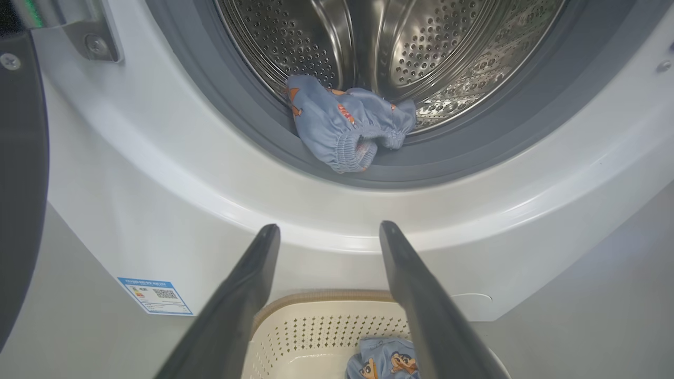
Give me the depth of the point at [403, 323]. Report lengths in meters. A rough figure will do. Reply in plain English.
About 0.36 m.
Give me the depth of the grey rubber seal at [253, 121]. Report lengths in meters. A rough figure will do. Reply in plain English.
About 0.20 m.
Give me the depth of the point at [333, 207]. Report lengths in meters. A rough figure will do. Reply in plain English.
About 0.26 m.
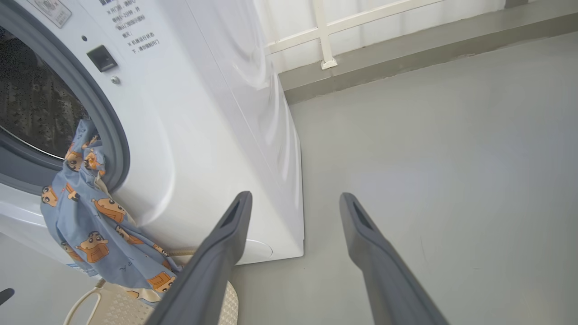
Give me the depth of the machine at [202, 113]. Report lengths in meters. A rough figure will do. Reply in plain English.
About 0.22 m.
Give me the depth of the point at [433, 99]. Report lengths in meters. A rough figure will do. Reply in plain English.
About 0.66 m.
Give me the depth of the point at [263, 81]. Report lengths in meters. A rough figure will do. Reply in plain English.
About 0.41 m.
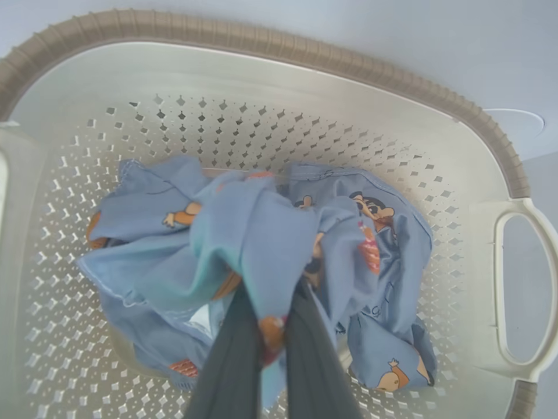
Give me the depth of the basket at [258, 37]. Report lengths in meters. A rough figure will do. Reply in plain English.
About 0.13 m.
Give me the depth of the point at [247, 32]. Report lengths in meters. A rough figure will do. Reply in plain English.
About 0.13 m.
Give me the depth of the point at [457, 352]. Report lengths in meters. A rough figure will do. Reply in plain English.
About 0.21 m.
